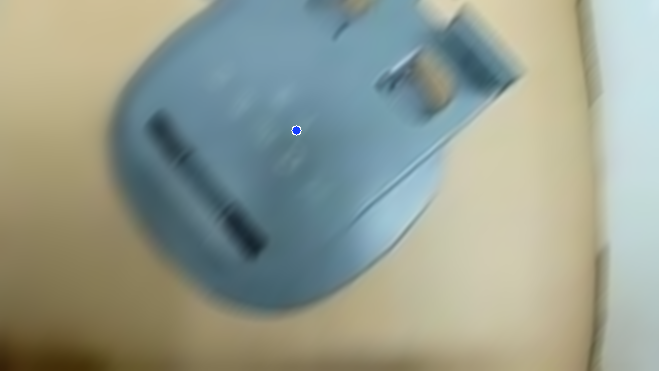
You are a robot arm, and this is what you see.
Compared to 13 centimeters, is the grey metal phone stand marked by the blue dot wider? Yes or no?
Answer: no
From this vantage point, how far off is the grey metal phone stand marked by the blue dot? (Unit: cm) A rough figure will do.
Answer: 12
